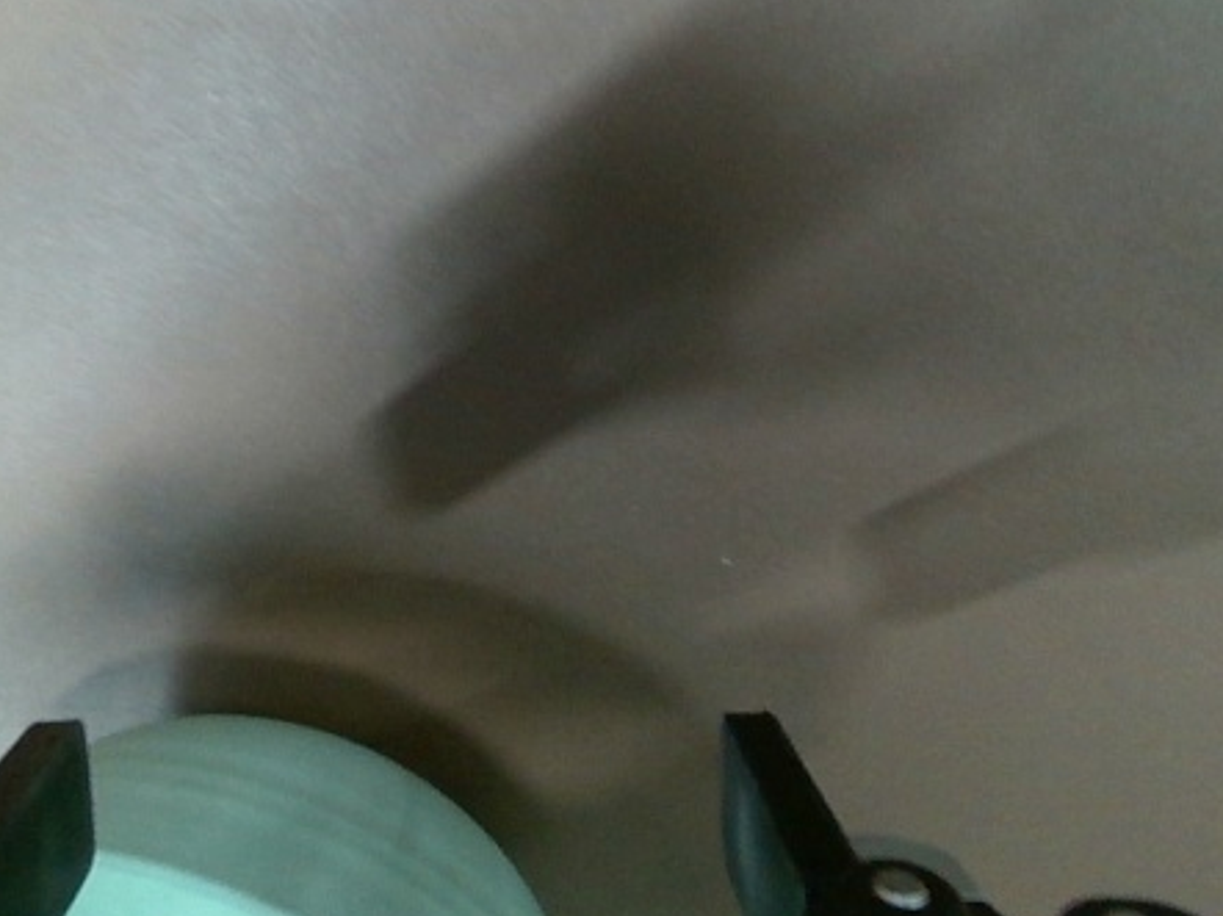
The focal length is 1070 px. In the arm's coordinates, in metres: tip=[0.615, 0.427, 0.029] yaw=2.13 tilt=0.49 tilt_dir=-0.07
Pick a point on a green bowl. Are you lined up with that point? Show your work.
Green bowl: at (280, 862)
Spot straight below the gripper: (468, 597)
Gap right in the image ~ -0.016 m
Gap up in the image ~ -0.017 m
Image right, in the arm's axes = (cos(yaw), sin(yaw)) = (cos(2.13), sin(2.13)) = (-0.531, 0.848)
Image up, in the arm's axes = (-sin(yaw), cos(yaw)) = (-0.848, -0.531)
Move = gap right * image right + gap up * image up = -0.016 * (-0.531, 0.848) + (-0.017) * (-0.848, -0.531) = (0.023, -0.005) m
Target = tip + move = (0.615, 0.427) + (0.023, -0.005) = (0.638, 0.422) m
Distance to move = sqrt(0.023**2 + (-0.005)**2) = 0.024 m
Lined up (within 0.02 m)? 0.024 >= 0.02, so no
